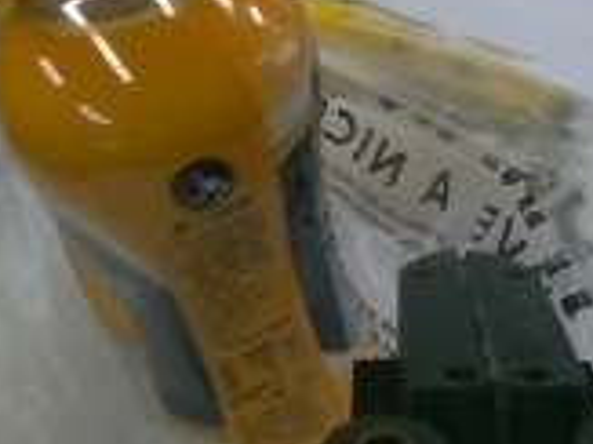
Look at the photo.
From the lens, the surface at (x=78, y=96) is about 12.6 cm away.
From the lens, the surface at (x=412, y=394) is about 7.9 cm away.
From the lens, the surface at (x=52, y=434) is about 23.9 cm away.
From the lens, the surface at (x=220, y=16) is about 13.0 cm away.
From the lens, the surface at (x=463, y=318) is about 9.1 cm away.
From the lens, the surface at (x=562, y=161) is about 26.9 cm away.
